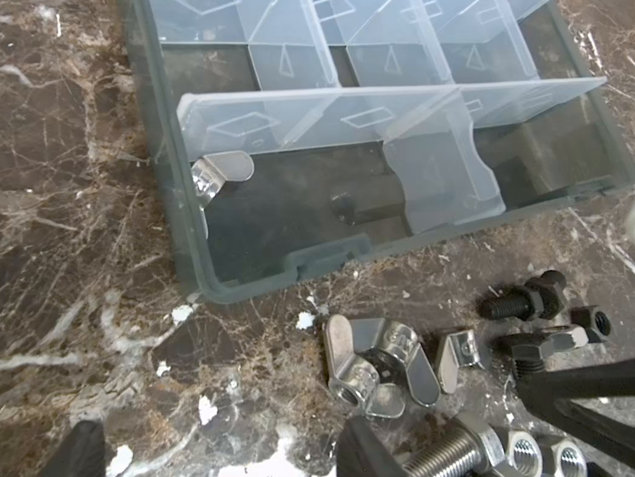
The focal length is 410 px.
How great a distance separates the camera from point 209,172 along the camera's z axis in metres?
0.179

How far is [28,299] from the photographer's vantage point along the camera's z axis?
5.58 inches

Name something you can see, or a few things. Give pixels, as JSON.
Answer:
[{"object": "box", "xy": [271, 281]}]

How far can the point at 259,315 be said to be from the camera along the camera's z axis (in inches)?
7.79

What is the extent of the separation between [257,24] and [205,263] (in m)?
0.138

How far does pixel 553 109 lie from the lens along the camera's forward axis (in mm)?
334

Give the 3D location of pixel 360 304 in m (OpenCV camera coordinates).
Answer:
(0.020, 0.033, 0.233)

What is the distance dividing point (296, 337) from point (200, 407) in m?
0.057

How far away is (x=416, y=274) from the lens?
0.259 metres

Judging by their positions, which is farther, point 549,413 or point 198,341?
point 549,413

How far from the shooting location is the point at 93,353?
15.2 centimetres

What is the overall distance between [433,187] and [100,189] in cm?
17.5

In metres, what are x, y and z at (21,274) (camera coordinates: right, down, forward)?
(-0.118, 0.014, 0.142)

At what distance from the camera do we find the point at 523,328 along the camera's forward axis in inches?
11.64

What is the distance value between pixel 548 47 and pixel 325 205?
0.692 feet

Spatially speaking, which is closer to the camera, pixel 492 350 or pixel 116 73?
pixel 116 73

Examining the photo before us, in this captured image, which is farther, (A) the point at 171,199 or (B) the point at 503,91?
(B) the point at 503,91

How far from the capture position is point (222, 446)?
0.570 ft
